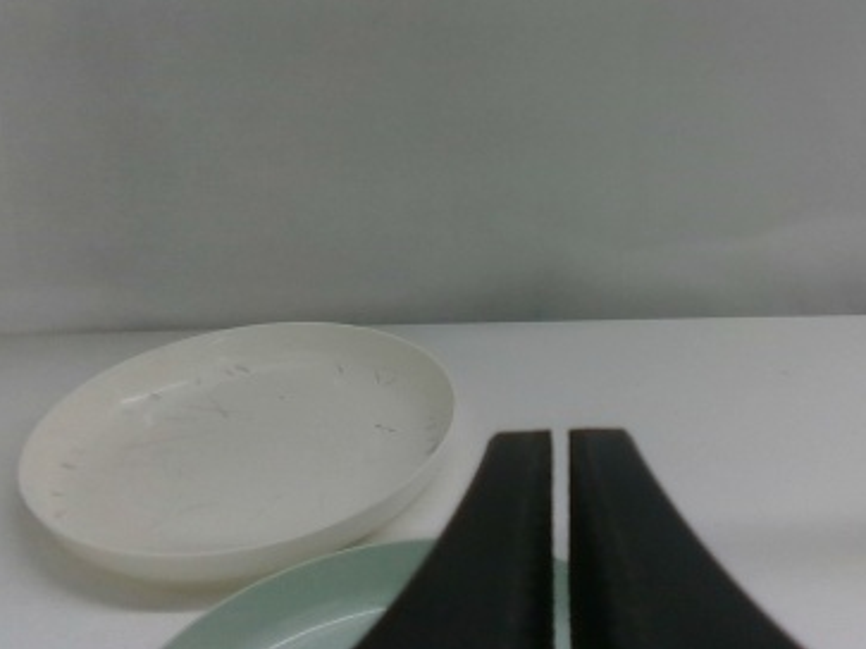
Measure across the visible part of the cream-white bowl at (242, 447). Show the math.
Physical span ≈ 18.1 cm
Edge pixels: (39, 518), (449, 381)
Span in pixels = √((449 - 39)² + (518 - 381)²) = 432 px
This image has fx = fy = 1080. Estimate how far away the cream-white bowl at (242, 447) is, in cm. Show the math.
Depth = focal length · physical span / span in pixels = 1080 · 18.1 / 432 = 45.2 cm
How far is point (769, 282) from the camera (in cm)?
62.4
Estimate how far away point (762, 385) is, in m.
0.531
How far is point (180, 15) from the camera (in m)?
0.550
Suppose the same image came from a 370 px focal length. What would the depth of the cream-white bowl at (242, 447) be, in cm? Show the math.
Depth = focal length · physical span / span in pixels = 370 · 18.1 / 432 = 15.5 cm
